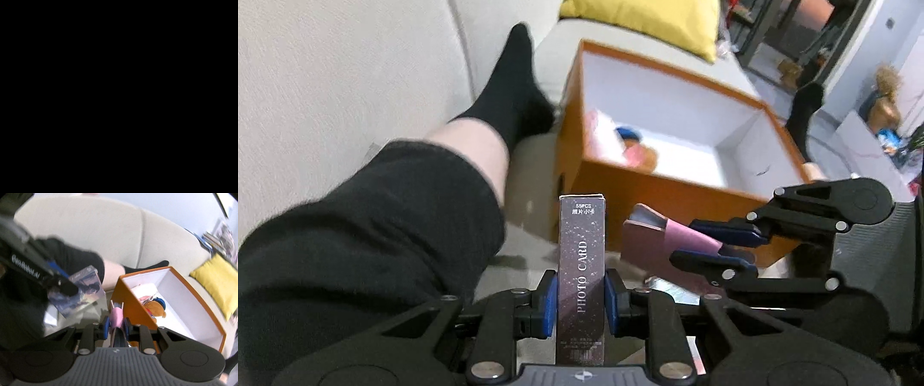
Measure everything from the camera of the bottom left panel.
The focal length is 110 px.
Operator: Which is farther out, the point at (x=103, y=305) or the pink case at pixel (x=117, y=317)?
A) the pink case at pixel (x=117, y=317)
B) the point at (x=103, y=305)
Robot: B)
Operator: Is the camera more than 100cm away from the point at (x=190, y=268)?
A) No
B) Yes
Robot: A)
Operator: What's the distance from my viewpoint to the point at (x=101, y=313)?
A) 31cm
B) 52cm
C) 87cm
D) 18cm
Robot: A)
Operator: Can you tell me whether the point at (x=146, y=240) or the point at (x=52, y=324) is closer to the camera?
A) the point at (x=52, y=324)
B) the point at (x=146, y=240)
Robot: A)
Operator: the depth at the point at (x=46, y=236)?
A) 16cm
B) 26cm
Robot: B)
